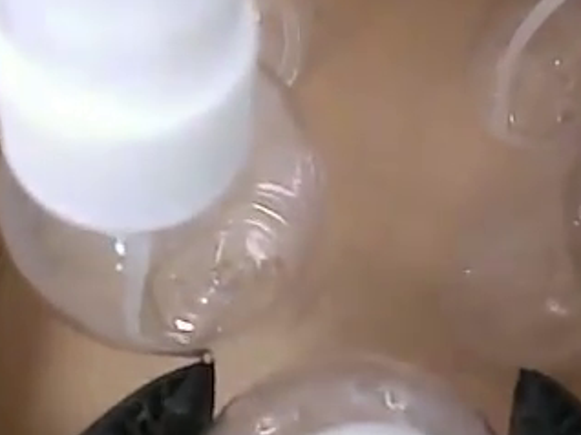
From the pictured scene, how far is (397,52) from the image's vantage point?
0.710 feet

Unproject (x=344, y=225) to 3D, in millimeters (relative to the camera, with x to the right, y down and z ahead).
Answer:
(14, 2, 207)

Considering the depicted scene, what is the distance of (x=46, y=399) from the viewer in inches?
7.54

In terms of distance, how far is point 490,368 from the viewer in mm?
196

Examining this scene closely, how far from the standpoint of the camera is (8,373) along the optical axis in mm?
193

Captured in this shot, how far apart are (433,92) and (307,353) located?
75 mm

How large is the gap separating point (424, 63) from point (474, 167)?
31 millimetres

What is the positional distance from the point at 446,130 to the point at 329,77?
0.033m

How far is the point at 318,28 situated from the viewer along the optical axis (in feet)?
0.717

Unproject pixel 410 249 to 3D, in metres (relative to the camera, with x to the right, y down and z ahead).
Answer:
(0.030, 0.008, 0.205)

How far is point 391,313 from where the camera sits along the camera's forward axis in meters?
0.202

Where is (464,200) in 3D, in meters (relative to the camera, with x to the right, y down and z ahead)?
(0.044, -0.004, 0.206)

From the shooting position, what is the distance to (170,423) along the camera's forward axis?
112mm

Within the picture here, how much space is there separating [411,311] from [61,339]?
0.084 meters

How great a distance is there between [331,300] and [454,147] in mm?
50

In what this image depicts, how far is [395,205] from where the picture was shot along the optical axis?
8.17 inches

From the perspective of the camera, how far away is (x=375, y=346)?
20.0 centimetres

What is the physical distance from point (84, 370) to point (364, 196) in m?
0.080
